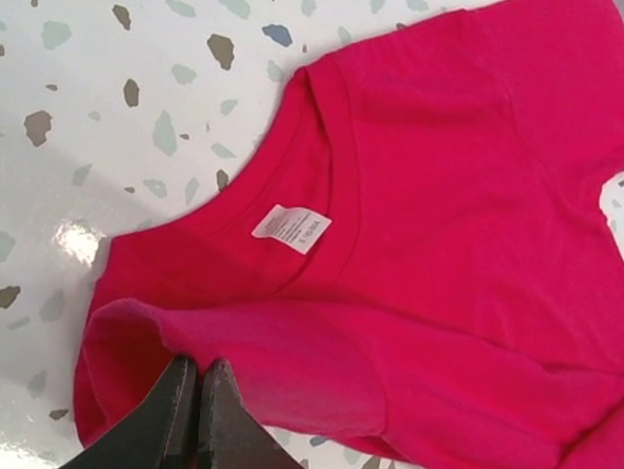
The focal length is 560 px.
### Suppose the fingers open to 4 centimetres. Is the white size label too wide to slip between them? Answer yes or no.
No

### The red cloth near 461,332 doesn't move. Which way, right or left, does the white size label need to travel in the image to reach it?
right

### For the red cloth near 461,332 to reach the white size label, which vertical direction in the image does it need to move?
up

